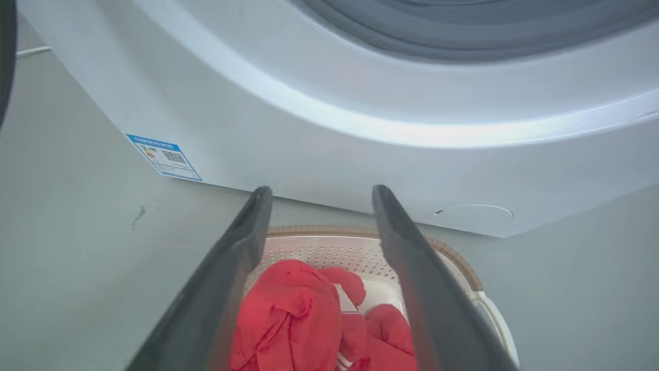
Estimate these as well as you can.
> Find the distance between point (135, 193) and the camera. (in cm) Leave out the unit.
43.9
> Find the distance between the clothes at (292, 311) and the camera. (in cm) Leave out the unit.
26.4
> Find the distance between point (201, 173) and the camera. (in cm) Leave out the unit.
39.8
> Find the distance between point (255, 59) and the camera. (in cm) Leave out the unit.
21.5
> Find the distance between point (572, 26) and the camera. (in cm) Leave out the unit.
15.5
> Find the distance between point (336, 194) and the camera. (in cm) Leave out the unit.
39.2
